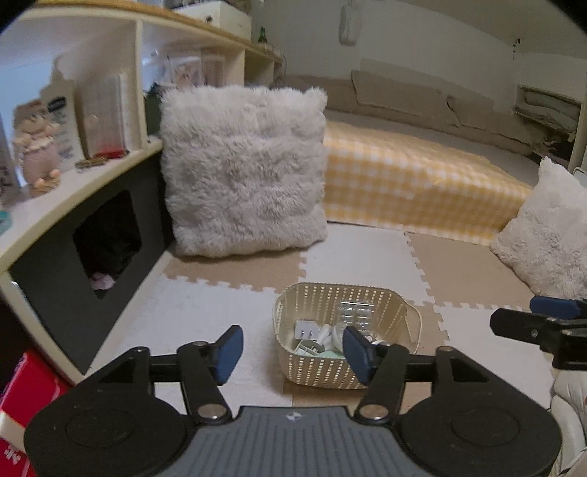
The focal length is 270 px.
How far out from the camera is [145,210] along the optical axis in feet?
1.636

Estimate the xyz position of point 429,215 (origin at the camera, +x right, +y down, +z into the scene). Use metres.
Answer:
(0.395, -0.148, 0.706)

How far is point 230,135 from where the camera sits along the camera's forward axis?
0.477m

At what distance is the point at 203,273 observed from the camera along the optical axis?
0.565 metres

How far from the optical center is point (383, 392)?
0.221ft

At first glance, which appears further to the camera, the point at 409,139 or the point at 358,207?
the point at 409,139

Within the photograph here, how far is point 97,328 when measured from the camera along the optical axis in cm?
38.2

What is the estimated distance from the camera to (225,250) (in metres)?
0.575

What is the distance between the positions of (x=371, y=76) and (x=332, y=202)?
1497 mm

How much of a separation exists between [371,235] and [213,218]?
1.380 ft

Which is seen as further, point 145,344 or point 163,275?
point 163,275

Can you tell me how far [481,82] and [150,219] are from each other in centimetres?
248.9

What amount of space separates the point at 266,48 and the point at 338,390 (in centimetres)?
154.6

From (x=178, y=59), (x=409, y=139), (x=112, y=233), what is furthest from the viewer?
(x=409, y=139)

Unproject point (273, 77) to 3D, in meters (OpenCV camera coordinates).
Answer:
(-0.118, -1.229, 1.465)

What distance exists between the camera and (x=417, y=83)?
1.575 meters

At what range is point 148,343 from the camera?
0.413 meters

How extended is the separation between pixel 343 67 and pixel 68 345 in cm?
215.2

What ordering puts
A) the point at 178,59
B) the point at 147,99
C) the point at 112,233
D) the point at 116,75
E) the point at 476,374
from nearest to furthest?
the point at 476,374 < the point at 116,75 < the point at 147,99 < the point at 112,233 < the point at 178,59

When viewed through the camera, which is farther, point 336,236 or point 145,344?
point 336,236

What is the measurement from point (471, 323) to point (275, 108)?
607mm

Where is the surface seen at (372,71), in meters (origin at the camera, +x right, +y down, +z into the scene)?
(0.594, -1.441, 1.573)

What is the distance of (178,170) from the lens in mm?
485
